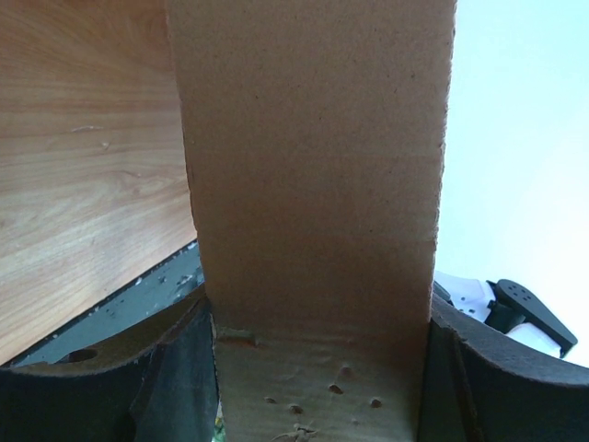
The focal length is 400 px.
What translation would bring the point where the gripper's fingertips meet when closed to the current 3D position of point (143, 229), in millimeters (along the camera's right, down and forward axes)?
(-110, -13, 128)

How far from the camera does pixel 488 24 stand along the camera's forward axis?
696 millimetres

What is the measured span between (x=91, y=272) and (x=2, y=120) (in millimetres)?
114

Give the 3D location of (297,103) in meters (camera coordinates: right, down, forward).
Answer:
(0.001, -0.023, 0.080)

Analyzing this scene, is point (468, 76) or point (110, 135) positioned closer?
point (110, 135)

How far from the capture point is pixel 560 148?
2.327ft

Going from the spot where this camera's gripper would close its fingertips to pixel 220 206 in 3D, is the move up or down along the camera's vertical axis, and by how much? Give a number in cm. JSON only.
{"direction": "up", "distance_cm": 2.2}

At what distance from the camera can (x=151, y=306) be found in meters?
0.108

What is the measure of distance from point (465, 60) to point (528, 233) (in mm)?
360

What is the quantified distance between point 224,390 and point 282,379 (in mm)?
18

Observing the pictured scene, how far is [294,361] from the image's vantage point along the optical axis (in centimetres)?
10.5

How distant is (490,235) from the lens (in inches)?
31.14

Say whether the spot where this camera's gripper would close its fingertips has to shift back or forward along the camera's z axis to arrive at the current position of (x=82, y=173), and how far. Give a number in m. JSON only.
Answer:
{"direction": "forward", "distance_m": 0.048}

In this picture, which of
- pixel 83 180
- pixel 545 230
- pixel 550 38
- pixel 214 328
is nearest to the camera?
pixel 214 328

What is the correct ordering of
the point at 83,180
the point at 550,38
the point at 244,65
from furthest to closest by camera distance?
the point at 550,38 > the point at 83,180 > the point at 244,65

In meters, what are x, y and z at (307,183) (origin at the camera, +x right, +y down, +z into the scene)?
(0.003, -0.008, 0.086)

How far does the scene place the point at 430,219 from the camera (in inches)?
3.31

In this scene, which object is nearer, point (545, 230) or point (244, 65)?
point (244, 65)

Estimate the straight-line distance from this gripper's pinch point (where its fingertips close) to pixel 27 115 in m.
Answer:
0.124

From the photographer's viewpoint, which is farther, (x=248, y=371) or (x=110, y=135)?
(x=110, y=135)

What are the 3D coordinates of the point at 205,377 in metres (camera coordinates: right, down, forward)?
(-0.023, 0.041, 0.105)

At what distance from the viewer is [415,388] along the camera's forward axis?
0.100m

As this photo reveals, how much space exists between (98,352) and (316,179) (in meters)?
0.057

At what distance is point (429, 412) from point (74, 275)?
19.9cm

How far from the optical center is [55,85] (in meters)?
0.163

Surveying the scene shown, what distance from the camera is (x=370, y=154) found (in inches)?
3.19

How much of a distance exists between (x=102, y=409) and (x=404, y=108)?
85mm
